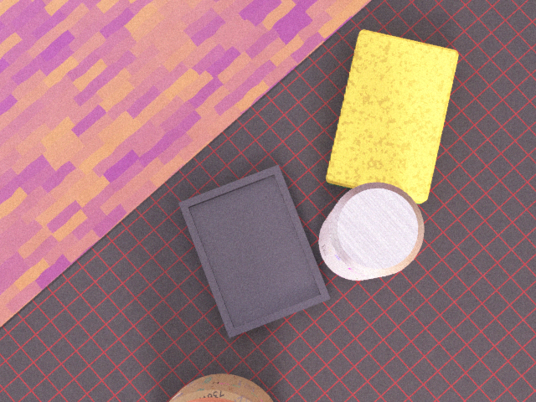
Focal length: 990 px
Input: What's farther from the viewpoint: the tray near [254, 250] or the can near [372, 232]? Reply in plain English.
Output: That's the tray.
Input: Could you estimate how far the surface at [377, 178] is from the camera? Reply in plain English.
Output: 66.2 cm, roughly.
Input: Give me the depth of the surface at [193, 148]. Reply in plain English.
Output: 152.1 cm or so.
